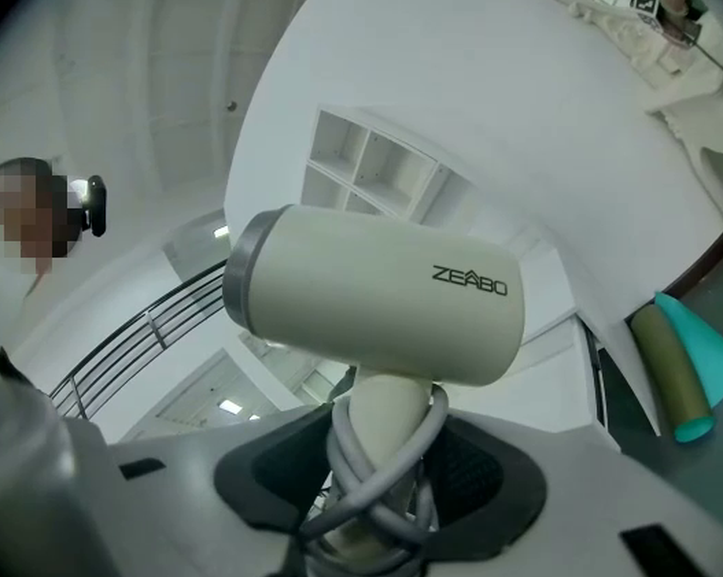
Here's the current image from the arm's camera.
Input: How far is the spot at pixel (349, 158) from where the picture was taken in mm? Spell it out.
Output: One thousand one hundred nineteen millimetres.
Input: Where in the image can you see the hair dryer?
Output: (377, 293)
